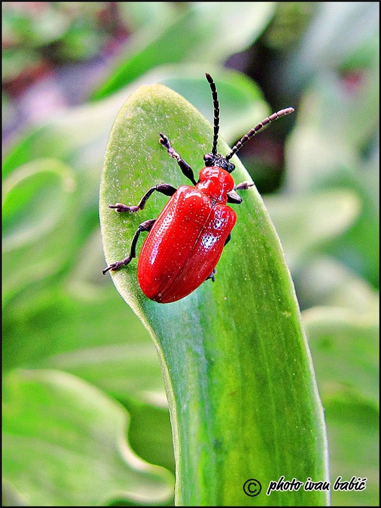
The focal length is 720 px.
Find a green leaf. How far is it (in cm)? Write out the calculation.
Position in the image: (219, 326)
Edge pixels: (141, 88), (275, 502)
Apparent size = sqrt((275 - 141)^2 + (502 - 88)^2) = 435 px
Real size: about 2.1 cm
Distance = focal length * real size / apparent size = 720 * 2.1 / 435 = 3.5 cm
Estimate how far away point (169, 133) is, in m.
0.04
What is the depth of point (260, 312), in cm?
3.4
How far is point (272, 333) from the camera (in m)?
0.03
